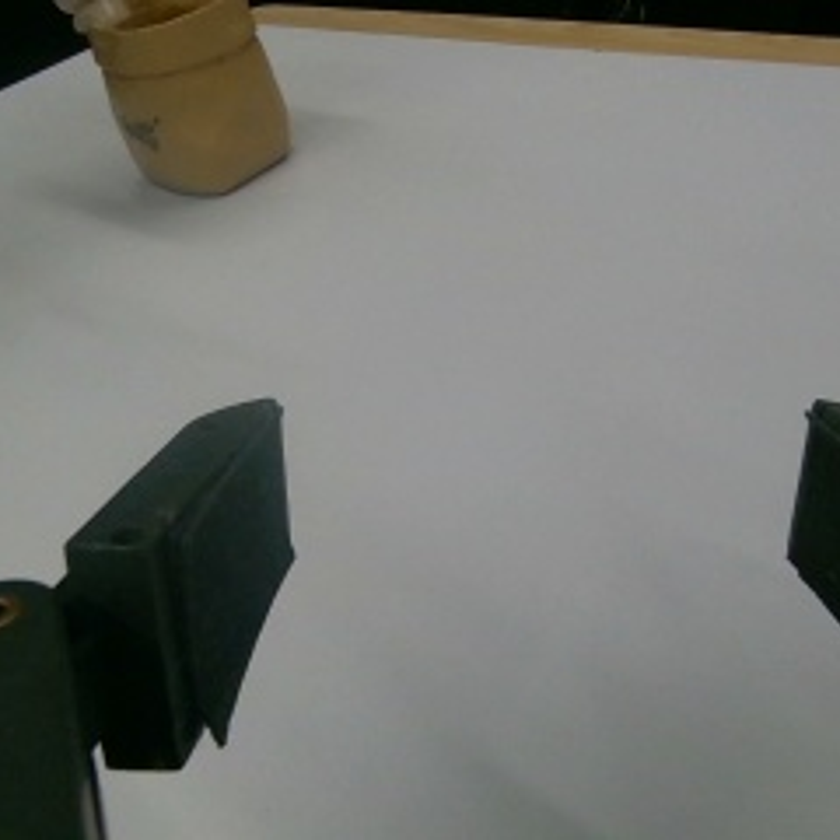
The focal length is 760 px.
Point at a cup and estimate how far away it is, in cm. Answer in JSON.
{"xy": [180, 54], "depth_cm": 32.1}
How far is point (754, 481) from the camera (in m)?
0.192
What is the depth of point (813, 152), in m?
0.306
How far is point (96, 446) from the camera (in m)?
0.243
